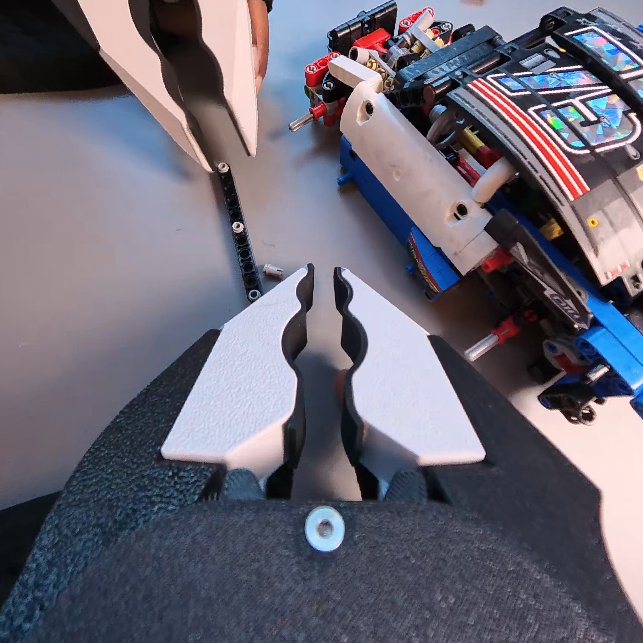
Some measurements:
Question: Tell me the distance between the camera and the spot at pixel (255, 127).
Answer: 15.9 centimetres

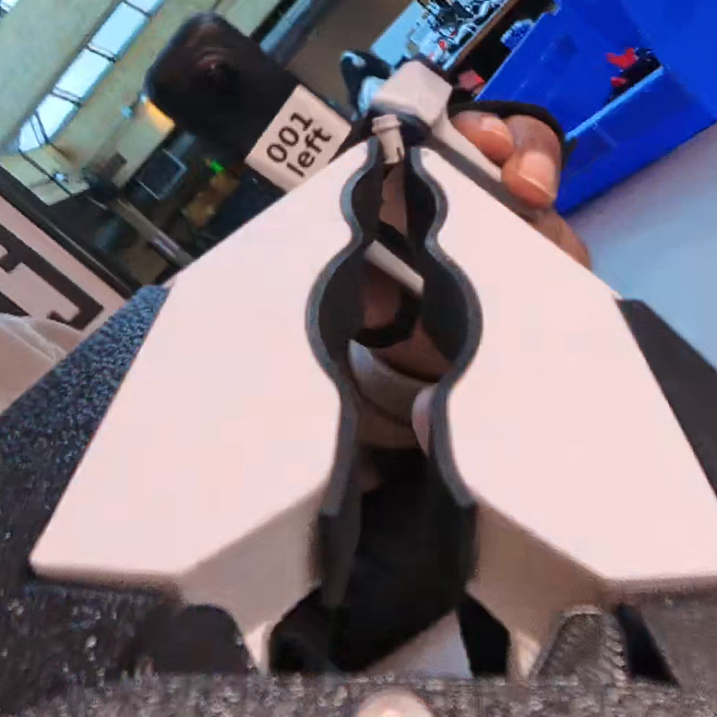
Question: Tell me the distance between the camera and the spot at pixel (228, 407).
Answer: 8.2 centimetres

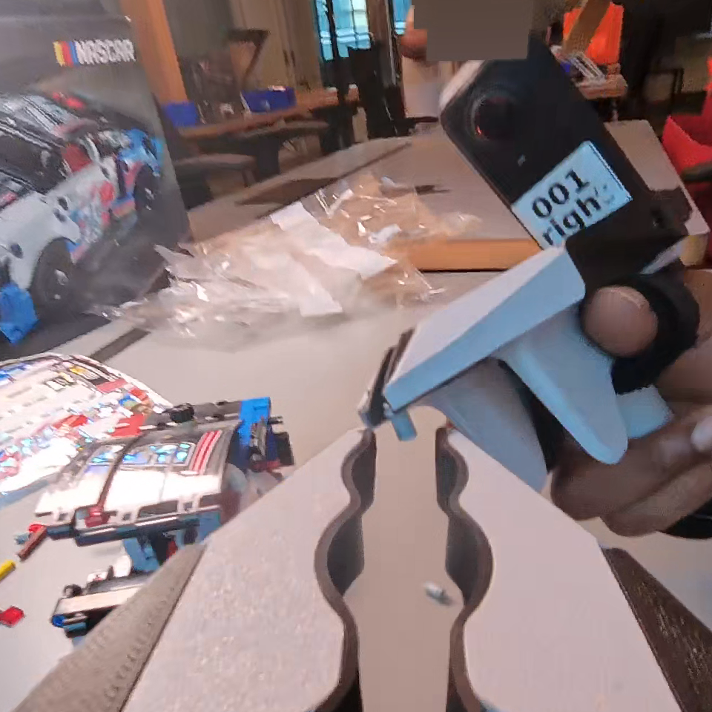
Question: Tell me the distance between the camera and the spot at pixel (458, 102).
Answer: 25.5 centimetres

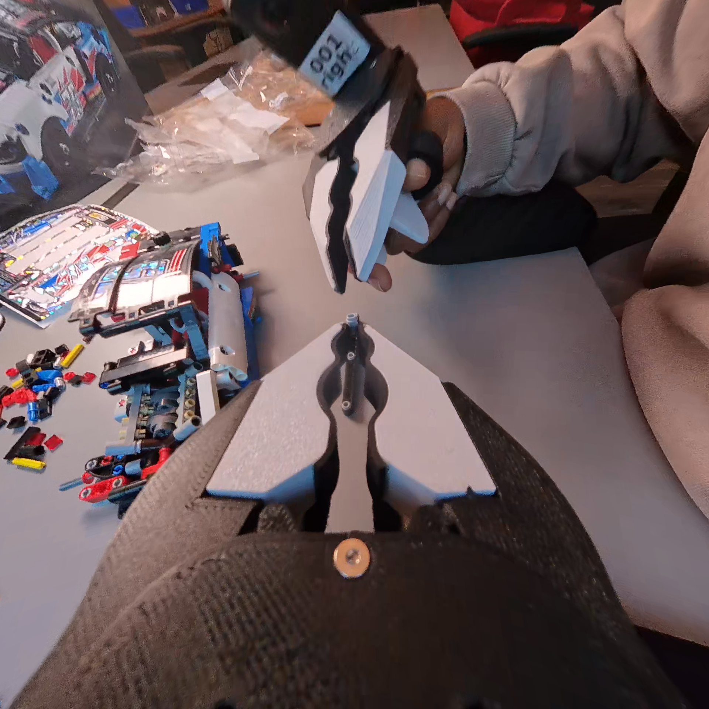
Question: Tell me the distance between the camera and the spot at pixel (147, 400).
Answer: 18.7 centimetres

